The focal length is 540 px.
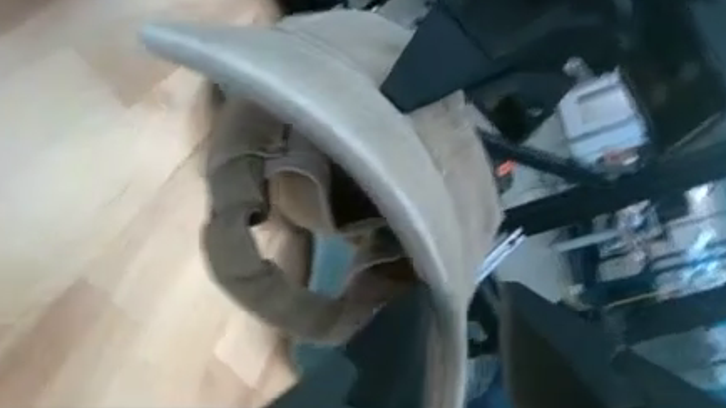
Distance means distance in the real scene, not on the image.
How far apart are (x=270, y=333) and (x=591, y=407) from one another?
356 millimetres

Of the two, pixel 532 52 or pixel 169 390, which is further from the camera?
pixel 169 390

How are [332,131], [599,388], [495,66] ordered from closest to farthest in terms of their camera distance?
1. [599,388]
2. [332,131]
3. [495,66]

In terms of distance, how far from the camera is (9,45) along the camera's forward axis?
0.302m

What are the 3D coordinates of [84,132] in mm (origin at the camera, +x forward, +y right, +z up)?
(323, -156, 40)

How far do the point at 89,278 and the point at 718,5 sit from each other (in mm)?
313

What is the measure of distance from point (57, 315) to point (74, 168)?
0.081 metres

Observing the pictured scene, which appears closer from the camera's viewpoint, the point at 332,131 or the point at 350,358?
the point at 350,358

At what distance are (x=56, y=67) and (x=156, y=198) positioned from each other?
89mm

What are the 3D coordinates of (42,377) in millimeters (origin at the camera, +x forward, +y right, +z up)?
(263, -147, -80)

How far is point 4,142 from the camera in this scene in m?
0.283

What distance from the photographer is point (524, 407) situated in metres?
0.086

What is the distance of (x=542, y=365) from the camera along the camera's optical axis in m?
0.077

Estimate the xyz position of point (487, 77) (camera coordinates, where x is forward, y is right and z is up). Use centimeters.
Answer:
(17.5, 4.1, 4.1)

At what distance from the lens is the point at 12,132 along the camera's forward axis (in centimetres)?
28.9

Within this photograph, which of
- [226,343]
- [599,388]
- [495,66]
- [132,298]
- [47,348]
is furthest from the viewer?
[226,343]

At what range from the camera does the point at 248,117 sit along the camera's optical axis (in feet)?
0.484

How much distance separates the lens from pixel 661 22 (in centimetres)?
19.2

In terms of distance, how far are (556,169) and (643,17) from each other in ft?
1.443

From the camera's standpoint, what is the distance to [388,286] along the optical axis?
0.487 ft

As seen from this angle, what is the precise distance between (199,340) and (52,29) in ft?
0.654

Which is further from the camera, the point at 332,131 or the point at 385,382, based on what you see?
the point at 332,131

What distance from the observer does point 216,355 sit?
0.352 metres
